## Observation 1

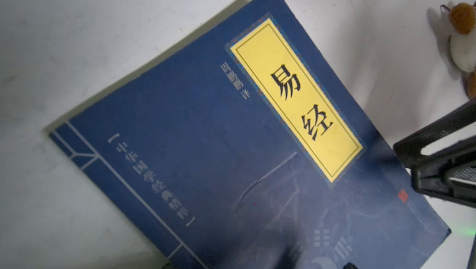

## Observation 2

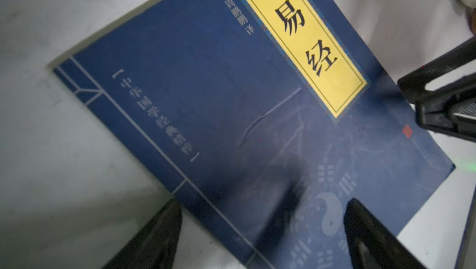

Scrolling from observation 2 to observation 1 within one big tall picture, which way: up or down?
up
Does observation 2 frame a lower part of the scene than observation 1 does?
yes
